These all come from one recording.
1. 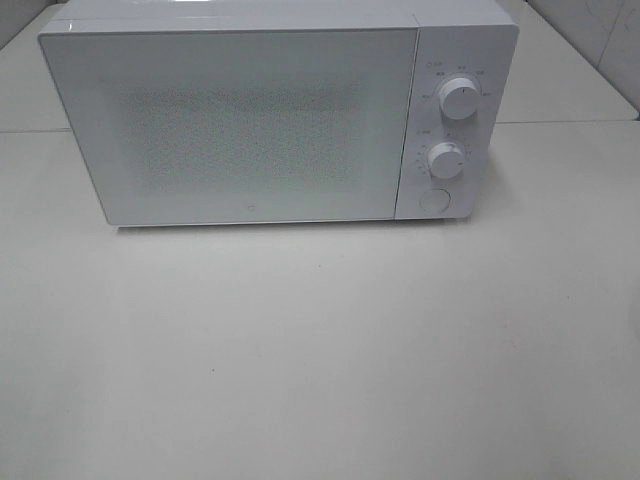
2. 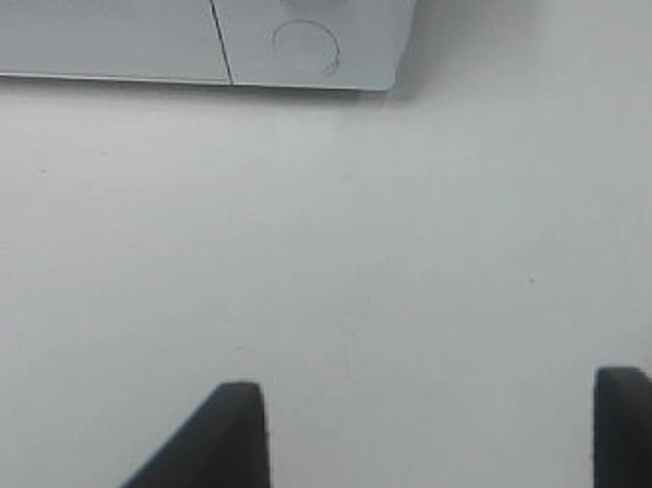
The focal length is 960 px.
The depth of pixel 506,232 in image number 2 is 0.476 m.
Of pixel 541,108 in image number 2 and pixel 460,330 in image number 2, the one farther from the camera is pixel 541,108 in image number 2.
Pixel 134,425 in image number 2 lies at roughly 0.430 m from the camera.
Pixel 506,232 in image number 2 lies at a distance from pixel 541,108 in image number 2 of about 0.096 m.
